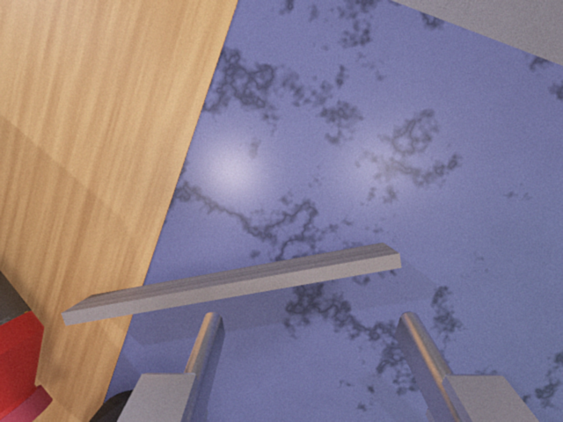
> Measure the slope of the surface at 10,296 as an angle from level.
61 deg
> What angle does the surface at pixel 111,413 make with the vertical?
1 deg
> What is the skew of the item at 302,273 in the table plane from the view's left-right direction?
11 deg
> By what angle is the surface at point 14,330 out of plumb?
8 deg
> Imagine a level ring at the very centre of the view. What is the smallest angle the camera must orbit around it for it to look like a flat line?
81 deg
